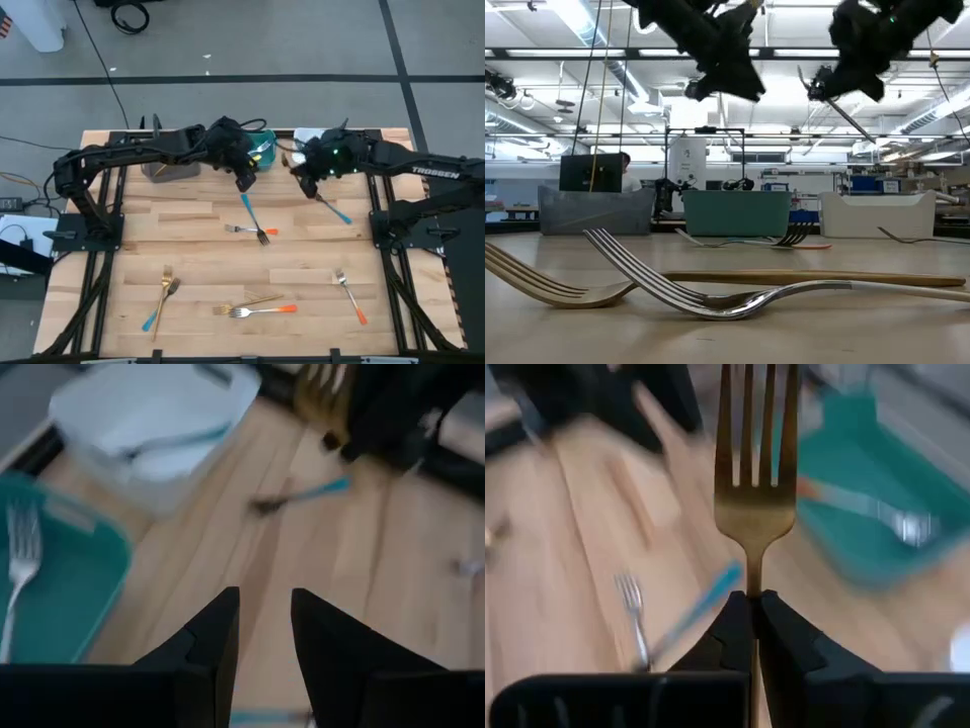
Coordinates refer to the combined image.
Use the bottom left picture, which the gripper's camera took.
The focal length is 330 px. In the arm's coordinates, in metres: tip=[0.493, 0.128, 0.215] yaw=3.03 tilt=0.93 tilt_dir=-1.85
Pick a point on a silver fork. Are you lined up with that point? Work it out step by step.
Silver fork: at (15, 574)
Going straight down, the gripper lands at: (200, 697)
Offset right in the image ≈ -0.170 m
Offset up in the image ≈ 0.088 m
Image right, in the arm's axes = (cos(yaw), sin(yaw)) = (cos(3.03), sin(3.03)) = (-0.994, 0.111)
Image up, in the arm's axes = (-sin(yaw), cos(yaw)) = (-0.111, -0.994)
Move = offset right × image right + offset up × image up = -0.170 × (-0.994, 0.111) + 0.088 × (-0.111, -0.994) = (0.159, -0.106) m
New position = tip + move = (0.493, 0.128) + (0.159, -0.106) = (0.652, 0.022) m
Distance to move = √(0.159² + (-0.106)²) = 0.191 m
Lined up (within 0.02 m)? 0.191 ≥ 0.02, so no
